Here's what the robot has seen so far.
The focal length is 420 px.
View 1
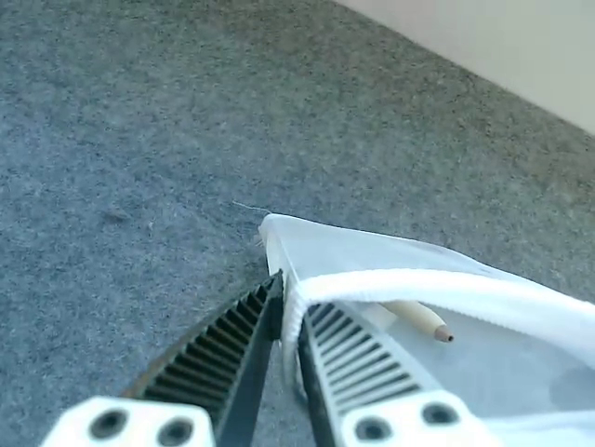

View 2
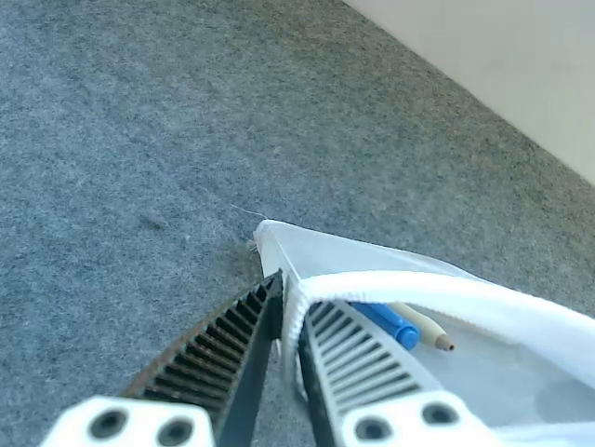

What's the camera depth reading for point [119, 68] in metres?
0.386
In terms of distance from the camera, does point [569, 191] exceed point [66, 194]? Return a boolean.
True
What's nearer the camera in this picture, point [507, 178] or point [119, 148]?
point [119, 148]
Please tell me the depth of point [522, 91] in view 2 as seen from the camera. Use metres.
0.422
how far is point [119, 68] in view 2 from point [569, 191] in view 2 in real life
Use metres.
0.470
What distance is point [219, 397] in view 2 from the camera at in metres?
0.089
